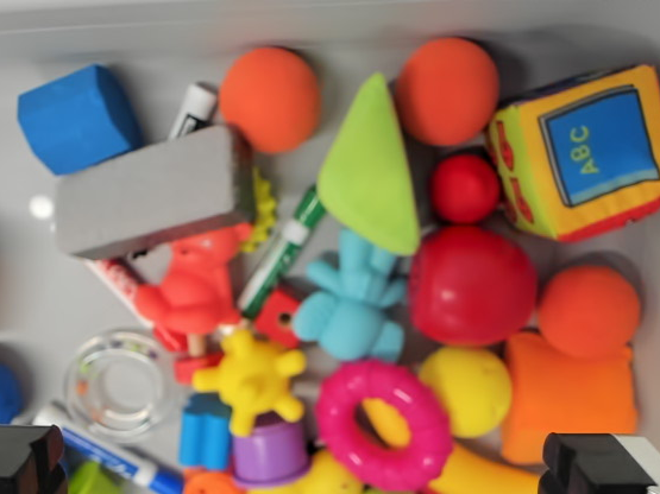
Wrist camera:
To fit around the purple cup, the fingers should spread 50mm.
The depth at the yellow banana is 431mm.
In camera coordinates, the yellow spiky toy has a depth of 387mm.
The purple cup sits 403mm from the camera.
